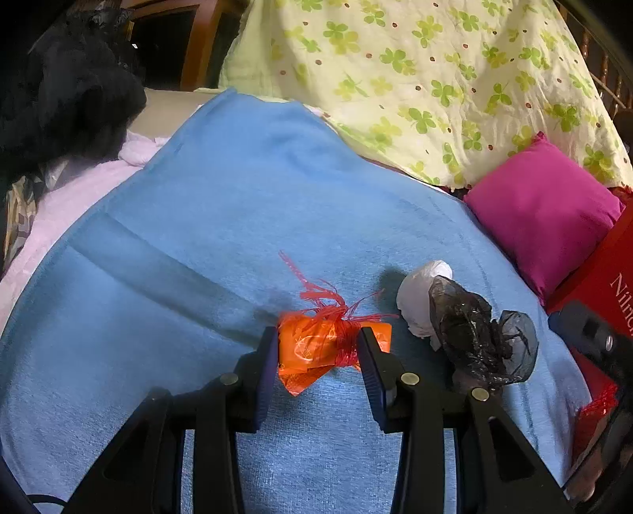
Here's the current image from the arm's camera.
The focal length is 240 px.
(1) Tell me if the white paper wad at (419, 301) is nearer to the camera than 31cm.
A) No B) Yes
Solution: B
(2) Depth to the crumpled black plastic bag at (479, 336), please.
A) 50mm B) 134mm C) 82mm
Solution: B
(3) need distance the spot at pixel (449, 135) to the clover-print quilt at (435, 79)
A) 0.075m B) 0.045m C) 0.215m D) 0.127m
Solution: C
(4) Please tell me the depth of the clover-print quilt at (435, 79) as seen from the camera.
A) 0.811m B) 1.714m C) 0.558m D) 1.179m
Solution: C
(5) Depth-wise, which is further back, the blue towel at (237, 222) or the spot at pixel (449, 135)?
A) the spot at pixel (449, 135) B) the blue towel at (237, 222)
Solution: A
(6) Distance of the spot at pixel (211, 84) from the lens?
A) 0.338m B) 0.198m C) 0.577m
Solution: C
